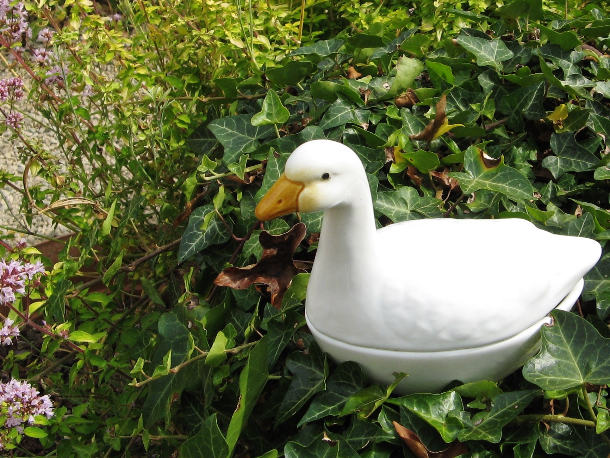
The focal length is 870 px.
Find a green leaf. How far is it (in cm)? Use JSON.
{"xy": [248, 390], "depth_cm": 61.0}
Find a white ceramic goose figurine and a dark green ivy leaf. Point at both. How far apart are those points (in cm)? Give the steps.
White ceramic goose figurine: at (423, 280), depth ≈ 58.1 cm
Dark green ivy leaf: at (576, 355), depth ≈ 61.3 cm
Difference across the image ≈ 12.3 cm
Depth difference = 61.3 - 58.1 = 3.2 cm
Total distance = √(difference across the image² + depth difference²) = √(12.3² + 3.2²) = 12.7 cm
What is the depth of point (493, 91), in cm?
85.0
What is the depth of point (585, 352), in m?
0.614
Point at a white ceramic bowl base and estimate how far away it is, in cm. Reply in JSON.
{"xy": [447, 360], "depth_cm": 59.2}
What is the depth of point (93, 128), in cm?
86.4
